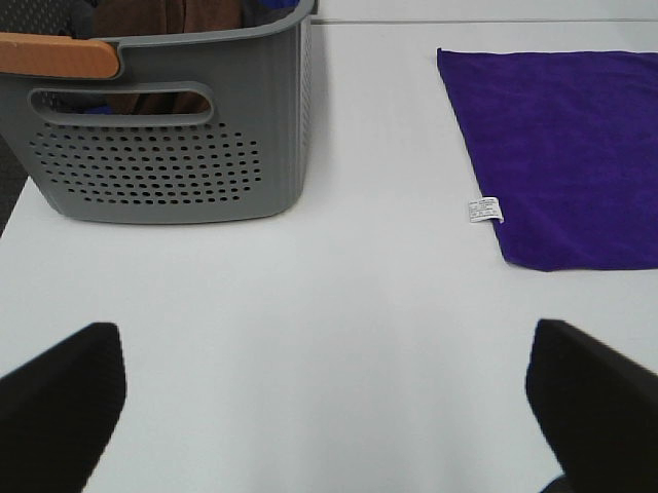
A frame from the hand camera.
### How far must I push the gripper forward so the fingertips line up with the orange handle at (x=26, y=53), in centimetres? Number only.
21.5

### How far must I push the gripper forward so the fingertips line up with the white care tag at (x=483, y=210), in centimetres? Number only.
33.9

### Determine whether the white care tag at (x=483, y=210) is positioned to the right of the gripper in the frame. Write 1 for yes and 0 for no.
1

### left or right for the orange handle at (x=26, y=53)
left

